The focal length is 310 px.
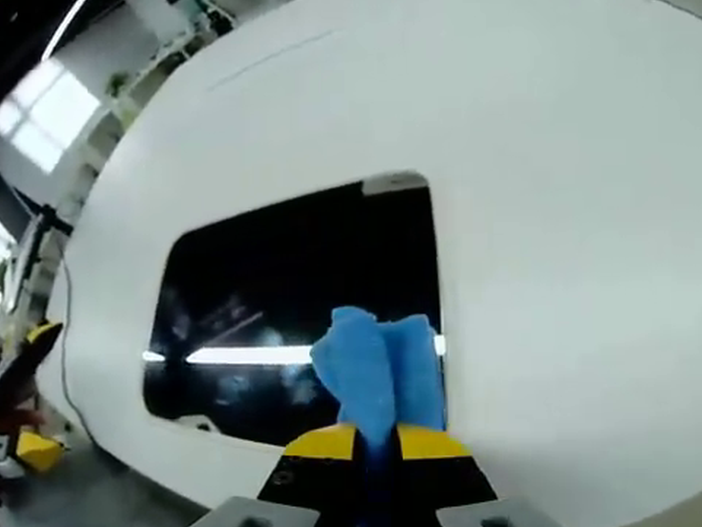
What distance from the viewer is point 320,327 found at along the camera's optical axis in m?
0.159

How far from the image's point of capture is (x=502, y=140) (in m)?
0.174

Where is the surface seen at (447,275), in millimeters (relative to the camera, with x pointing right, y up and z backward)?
(48, -5, -148)

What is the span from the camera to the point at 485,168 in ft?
0.556

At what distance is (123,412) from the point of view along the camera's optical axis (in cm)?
20.1

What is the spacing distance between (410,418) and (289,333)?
8.6cm

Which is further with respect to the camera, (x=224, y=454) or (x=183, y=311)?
(x=183, y=311)

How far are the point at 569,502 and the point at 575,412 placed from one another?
0.145 feet

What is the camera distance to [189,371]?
18.2 centimetres

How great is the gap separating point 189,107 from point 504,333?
2.022 feet

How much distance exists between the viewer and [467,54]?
0.770 feet

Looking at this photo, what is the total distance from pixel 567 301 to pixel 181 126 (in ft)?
1.849

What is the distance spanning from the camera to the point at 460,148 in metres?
0.184

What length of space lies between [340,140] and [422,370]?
0.186 metres

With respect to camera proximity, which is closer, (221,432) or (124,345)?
(221,432)

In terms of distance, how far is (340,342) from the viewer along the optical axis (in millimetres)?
113

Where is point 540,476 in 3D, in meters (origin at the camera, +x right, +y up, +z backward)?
(0.082, -0.091, -0.090)

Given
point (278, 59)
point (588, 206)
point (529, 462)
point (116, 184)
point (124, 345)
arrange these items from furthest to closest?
point (116, 184) > point (278, 59) > point (124, 345) > point (588, 206) > point (529, 462)

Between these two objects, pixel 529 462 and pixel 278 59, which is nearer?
pixel 529 462

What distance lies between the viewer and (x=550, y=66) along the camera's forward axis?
0.634 ft

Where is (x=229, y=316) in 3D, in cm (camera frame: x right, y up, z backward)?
(-7.9, -3.3, -18.8)

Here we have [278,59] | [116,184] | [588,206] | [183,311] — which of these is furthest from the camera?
[116,184]

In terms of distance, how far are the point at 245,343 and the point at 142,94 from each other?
4.141 metres
